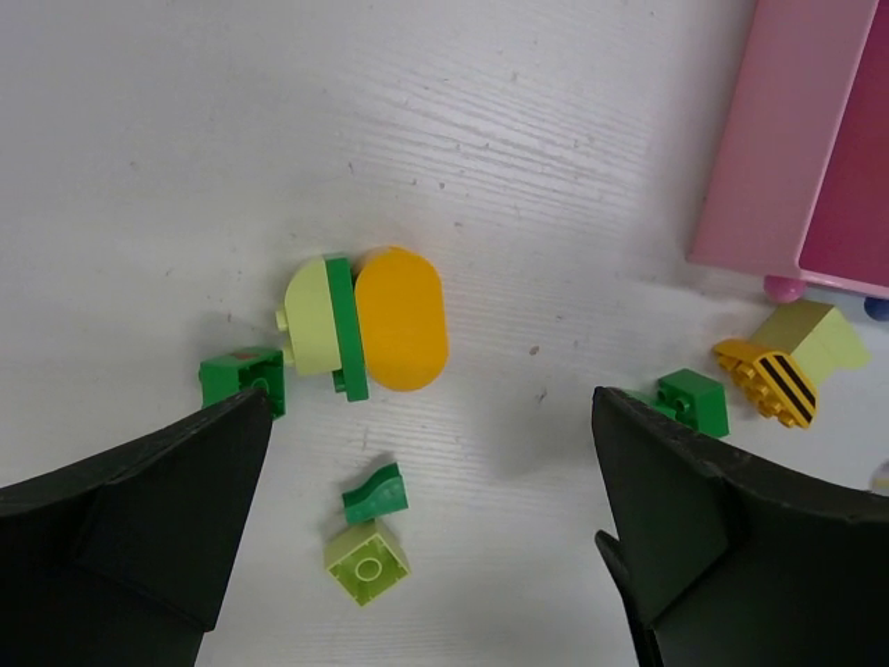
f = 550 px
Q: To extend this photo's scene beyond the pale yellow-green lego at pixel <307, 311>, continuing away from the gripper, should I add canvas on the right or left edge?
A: left
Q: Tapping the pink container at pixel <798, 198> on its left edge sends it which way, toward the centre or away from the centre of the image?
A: away from the centre
